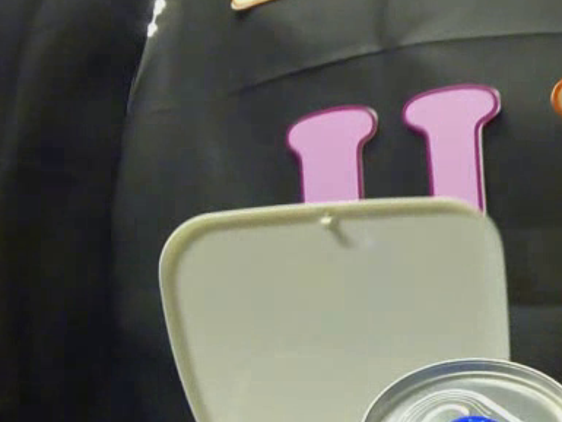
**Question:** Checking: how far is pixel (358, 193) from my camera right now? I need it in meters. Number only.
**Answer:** 0.592

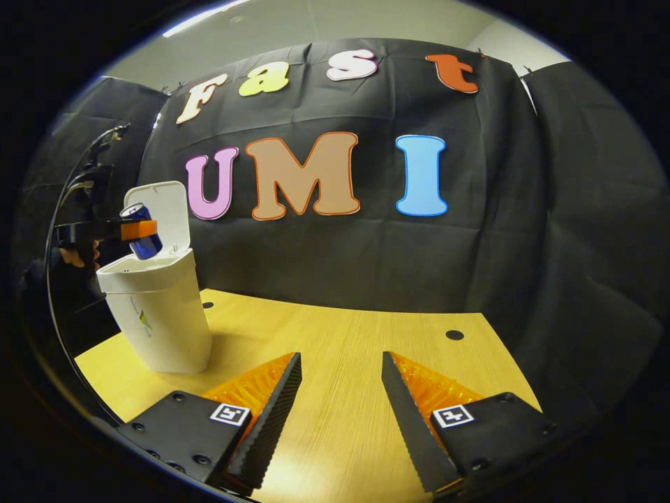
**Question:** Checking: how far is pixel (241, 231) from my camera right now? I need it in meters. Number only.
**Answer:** 0.751

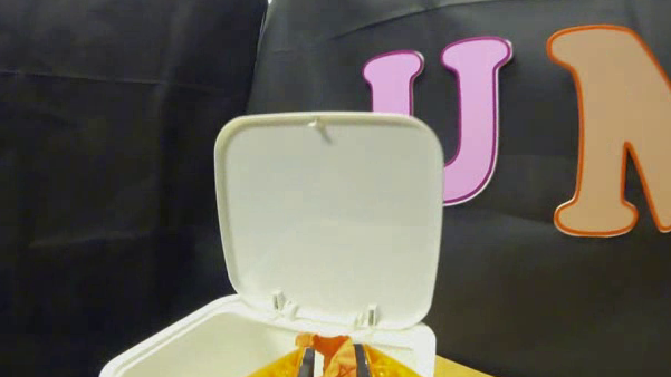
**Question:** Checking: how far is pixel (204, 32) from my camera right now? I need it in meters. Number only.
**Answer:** 0.849

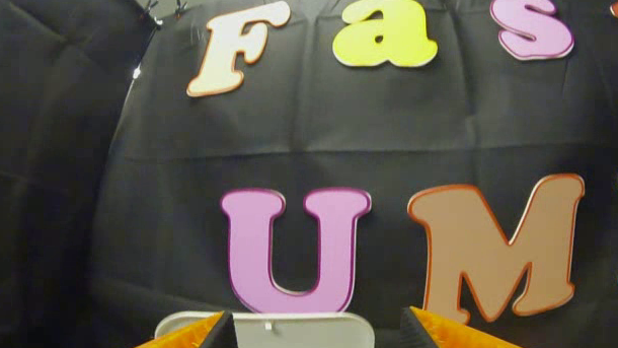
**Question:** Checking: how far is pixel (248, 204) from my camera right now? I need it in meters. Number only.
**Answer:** 0.607

